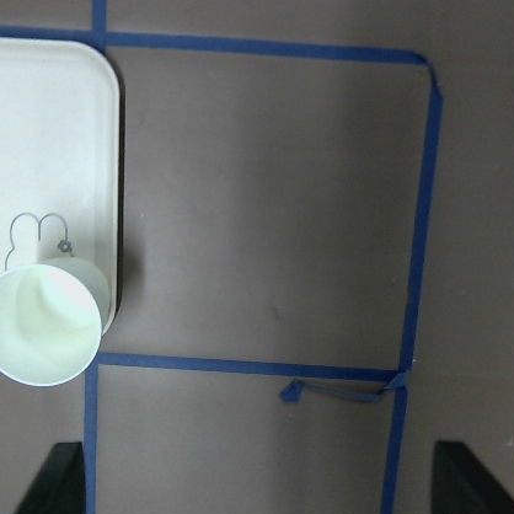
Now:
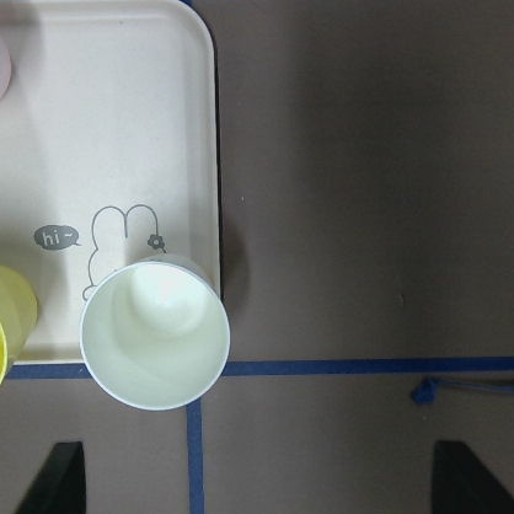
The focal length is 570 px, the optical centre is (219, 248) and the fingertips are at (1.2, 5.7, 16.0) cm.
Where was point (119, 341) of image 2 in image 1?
[22, 328]
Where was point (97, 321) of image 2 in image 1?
out of view
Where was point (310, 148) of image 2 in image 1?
[201, 178]
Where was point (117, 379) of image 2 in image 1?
[10, 359]
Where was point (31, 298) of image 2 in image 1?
out of view
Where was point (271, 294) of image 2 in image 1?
[163, 299]
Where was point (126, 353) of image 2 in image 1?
[26, 339]
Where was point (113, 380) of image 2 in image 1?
[6, 360]
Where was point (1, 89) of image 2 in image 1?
out of view
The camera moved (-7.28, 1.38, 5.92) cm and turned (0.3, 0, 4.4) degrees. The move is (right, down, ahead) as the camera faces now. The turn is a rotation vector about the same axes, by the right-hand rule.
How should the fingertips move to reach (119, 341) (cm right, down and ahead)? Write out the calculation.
Match in image 1: (22, 328)
Lens distortion: small
With the camera's turn undone = (22, 328) rotated by (-0.3, 0, -4.4) degrees = (29, 346)
Disparity in x = 29 - 119 = -90 px
Pixels from centre = 29 - 219 = -190 px
Depth = (focal length * move right - pixels from centre * move ahead) / disparity = (570 * (-7.28) - (-190) * 5.92) / (-90) = (-4149.6 - (-1124.8)) / (-90) = -3024.8 / (-90) = 33.6 cm
Right of the camera = (x - centre x) * depth / focal length = (119 - 219) * 33.6 / 570 = -5.9 cm
Down from the camera = (y - centre y) * depth / focal length = (341 - 248) * 33.6 / 570 = 5.5 cm
From the fingertips = (right, down, depth) - fingertips = (-5.9, 5.5, 33.6) - (1.2, 5.7, 16.0) = (-7.1, -0.2, 17.6) cm
Between the fingers? no
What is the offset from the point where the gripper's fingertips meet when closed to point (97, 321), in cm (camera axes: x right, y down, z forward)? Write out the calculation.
Match in image 1: out of view, so can't triangulate
Depth ≈ 30.8 cm
Right of the camera = (x - centre x) * depth / focal length = (97 - 219) * 30.8 / 570 = -6.6 cm
Down from the camera = (y - centre y) * depth / focal length = (321 - 248) * 30.8 / 570 = 3.9 cm
From the fingertips = (right, down, depth) - fingertips = (-6.6, 3.9, 30.8) - (1.2, 5.7, 16.0) = (-7.8, -1.8, 14.8) cm
Between the fingers? no
